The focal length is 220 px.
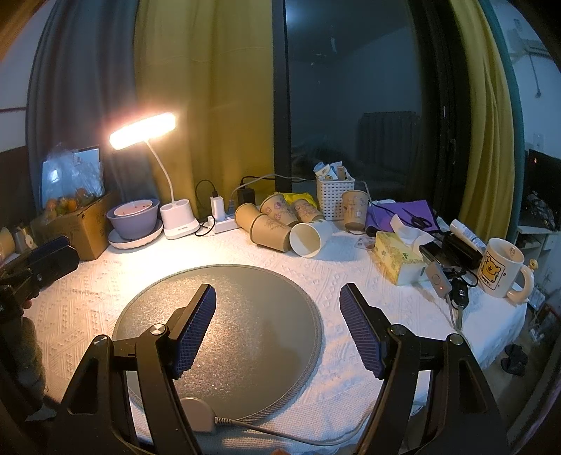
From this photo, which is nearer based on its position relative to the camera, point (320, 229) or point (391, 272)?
point (391, 272)

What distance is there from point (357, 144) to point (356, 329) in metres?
0.937

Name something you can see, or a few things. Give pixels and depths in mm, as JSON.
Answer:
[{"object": "mat", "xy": [245, 315], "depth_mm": 295}, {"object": "cups", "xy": [305, 240], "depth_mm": 445}]

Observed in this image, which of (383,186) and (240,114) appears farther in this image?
(383,186)

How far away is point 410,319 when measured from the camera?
25.6 centimetres

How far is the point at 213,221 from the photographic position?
0.572 metres

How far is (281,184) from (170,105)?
0.407 meters

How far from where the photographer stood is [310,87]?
0.680m

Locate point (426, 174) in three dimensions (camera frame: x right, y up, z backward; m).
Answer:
(0.808, 0.298, -0.953)

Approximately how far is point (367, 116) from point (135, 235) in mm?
1010

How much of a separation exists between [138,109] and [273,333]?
61.0cm

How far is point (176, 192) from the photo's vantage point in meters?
0.573

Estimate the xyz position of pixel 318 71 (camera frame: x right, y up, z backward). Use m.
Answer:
(0.158, 0.614, -0.666)

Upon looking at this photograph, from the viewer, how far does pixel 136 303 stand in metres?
0.300

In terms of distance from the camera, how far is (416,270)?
313 mm

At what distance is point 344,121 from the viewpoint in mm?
797

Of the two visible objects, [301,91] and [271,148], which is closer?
[271,148]

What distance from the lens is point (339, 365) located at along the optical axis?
211 mm
